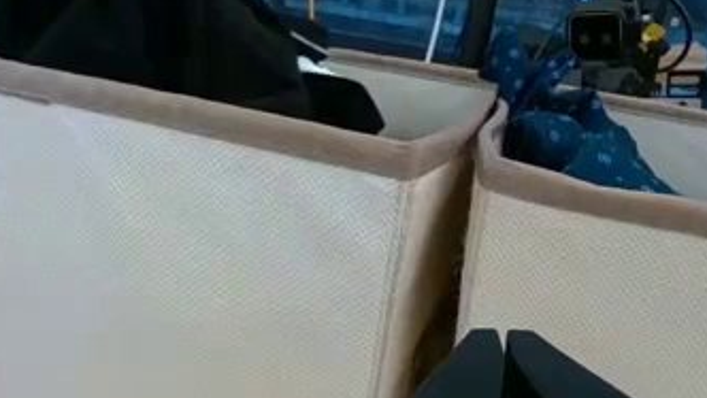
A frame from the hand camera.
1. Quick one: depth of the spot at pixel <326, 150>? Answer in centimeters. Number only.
20.7
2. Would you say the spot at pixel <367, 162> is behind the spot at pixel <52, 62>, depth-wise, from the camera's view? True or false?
false
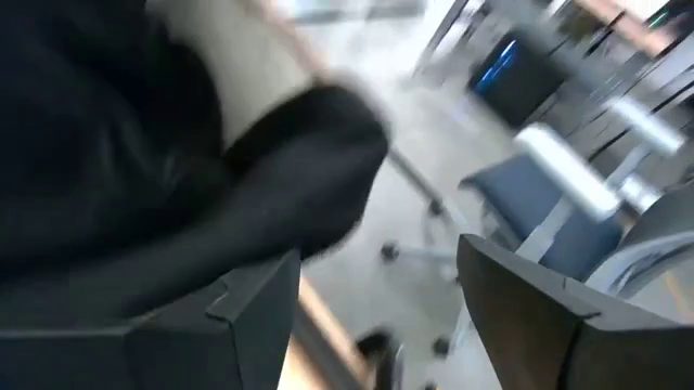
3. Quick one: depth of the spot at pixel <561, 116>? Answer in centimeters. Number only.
245.1
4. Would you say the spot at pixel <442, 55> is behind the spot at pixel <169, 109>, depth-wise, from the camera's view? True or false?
true
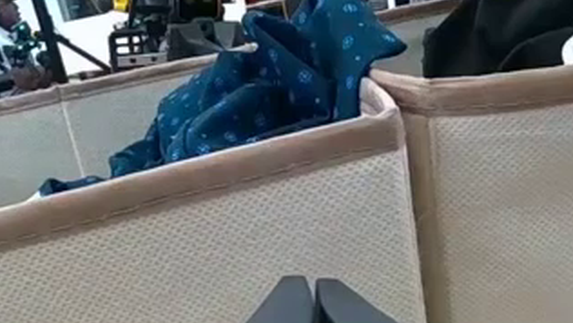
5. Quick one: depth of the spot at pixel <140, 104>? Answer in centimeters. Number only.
42.2
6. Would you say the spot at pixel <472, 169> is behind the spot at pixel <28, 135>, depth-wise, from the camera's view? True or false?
false
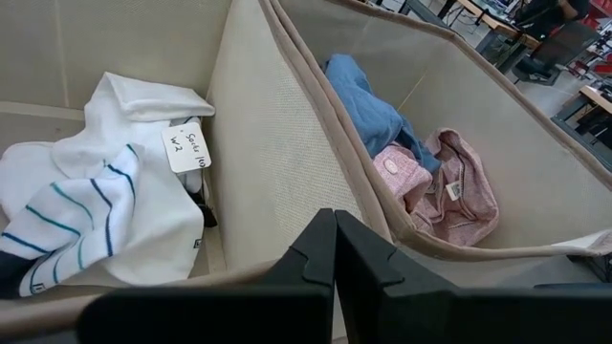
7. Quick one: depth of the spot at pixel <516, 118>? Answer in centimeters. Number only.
35.3
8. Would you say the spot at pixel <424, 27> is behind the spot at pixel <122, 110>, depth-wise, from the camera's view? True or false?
true
